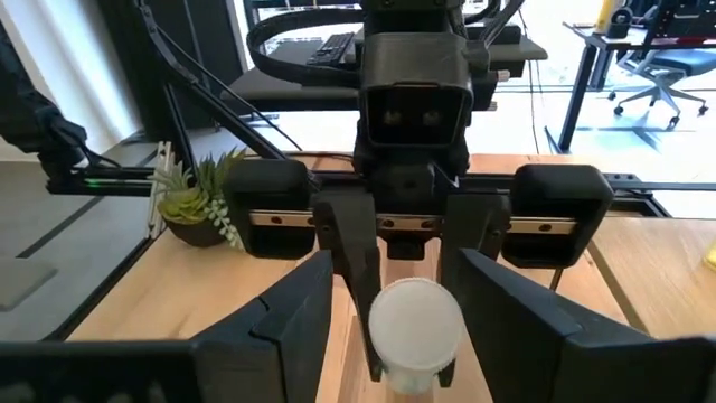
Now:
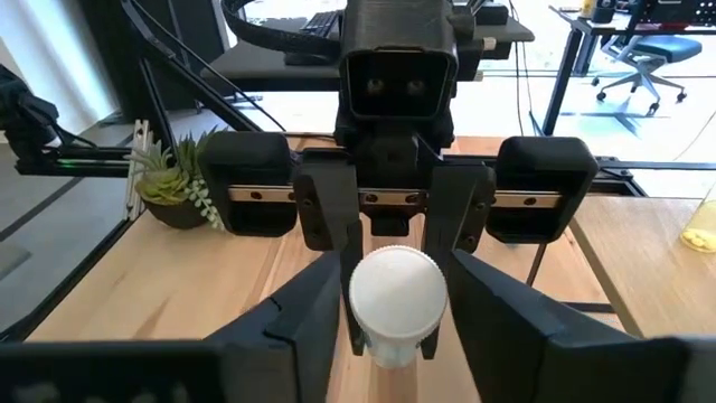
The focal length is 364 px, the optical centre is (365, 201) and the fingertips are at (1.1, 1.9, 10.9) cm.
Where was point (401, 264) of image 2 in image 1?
[419, 297]
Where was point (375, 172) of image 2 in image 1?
[392, 199]
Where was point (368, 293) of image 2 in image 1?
[387, 324]
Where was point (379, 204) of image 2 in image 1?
[396, 229]
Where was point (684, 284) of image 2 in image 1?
[707, 306]
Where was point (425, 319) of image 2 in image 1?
[443, 351]
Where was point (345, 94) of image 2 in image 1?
[363, 124]
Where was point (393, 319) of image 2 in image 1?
[411, 350]
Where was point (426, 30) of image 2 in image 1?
[442, 66]
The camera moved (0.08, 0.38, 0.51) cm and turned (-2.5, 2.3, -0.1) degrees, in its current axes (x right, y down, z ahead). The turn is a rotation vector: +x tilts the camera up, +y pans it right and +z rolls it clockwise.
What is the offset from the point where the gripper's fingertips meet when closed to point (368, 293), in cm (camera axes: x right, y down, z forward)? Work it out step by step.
Same point in image 1: (387, 324)
Lens distortion: small, but the shift is too small to rely on once the turn is undone
Depth ≈ 9.5 cm
Right of the camera = (x - centre x) * depth / focal length = (368 - 365) * 9.5 / 364 = 0.1 cm
Down from the camera = (y - centre y) * depth / focal length = (293 - 201) * 9.5 / 364 = 2.4 cm
From the fingertips = (right, down, depth) - fingertips = (0.1, 2.4, 9.5) - (1.1, 1.9, 10.9) = (-1.0, 0.5, -1.4) cm
Would closing now pinch that exact spot? yes
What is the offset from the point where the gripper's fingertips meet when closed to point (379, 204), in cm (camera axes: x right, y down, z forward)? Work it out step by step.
Same point in image 1: (396, 229)
Lens distortion: small
Corrected for the turn = (396, 229) rotated by (2.5, -2.3, 0.1) degrees = (381, 213)
Shift in y = 213 - 204 = 9 px, too small to triangulate
Depth ≈ 19.1 cm
Right of the camera = (x - centre x) * depth / focal length = (379 - 365) * 19.1 / 364 = 0.7 cm
Down from the camera = (y - centre y) * depth / focal length = (204 - 201) * 19.1 / 364 = 0.2 cm
From the fingertips = (right, down, depth) - fingertips = (0.7, 0.2, 19.1) - (1.1, 1.9, 10.9) = (-0.4, -1.7, 8.2) cm
Would closing now pinch that exact spot? no
